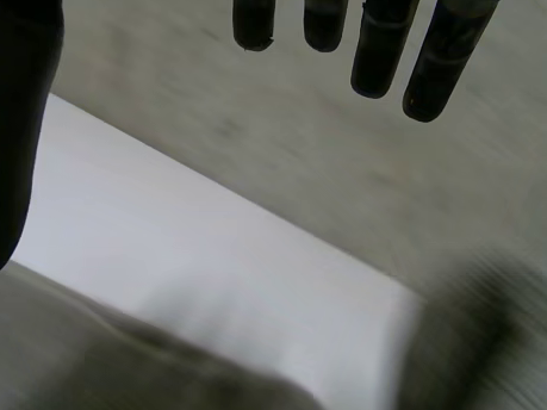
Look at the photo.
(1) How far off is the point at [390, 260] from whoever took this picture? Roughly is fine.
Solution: 63 cm
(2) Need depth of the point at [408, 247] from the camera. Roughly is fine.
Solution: 63 cm
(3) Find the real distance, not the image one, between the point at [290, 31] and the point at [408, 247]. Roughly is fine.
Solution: 31 cm
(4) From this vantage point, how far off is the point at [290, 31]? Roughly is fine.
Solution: 58 cm
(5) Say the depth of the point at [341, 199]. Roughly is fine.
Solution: 62 cm
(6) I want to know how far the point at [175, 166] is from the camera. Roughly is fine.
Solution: 61 cm
